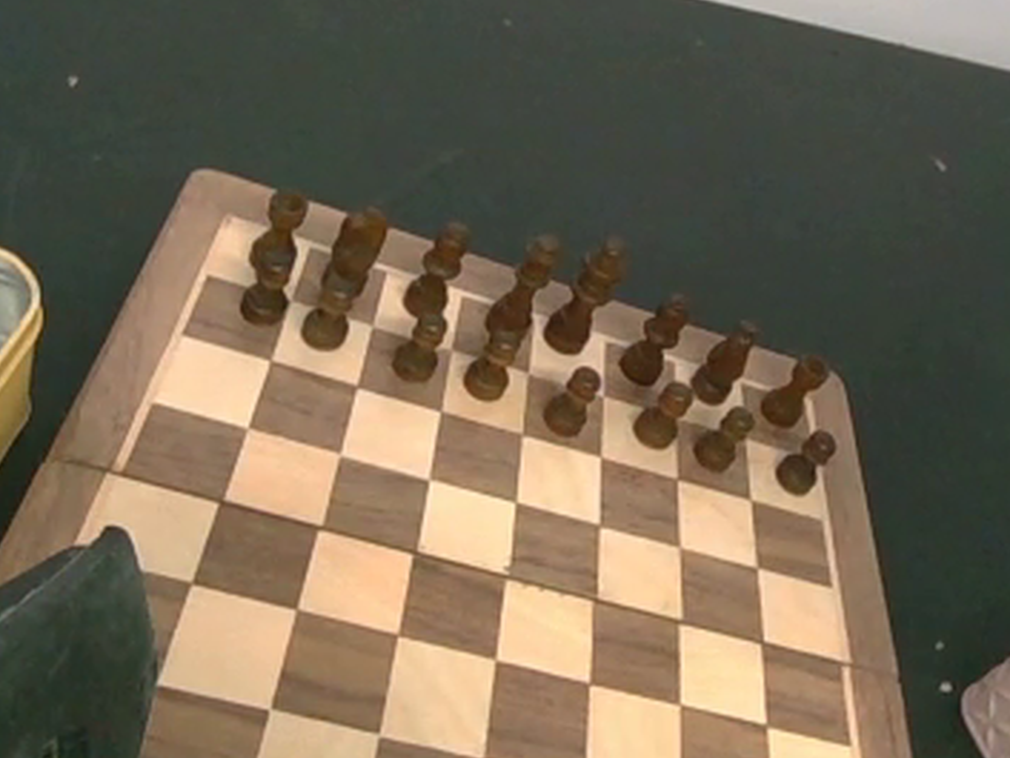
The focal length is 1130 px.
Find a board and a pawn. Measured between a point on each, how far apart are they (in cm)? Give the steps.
Board: at (482, 653), depth ≈ 33.6 cm
Pawn: at (659, 424), depth ≈ 42.0 cm
Offset in the image plane ≈ 8.0 cm
Depth offset = 42.0 − 33.6 = 8.4 cm
Straight-line distance = √(offset in the image plane² + depth offset²) = √(8.0² + 8.4²) = 11.6 cm
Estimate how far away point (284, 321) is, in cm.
39.9
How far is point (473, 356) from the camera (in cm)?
42.2
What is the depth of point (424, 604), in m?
0.34
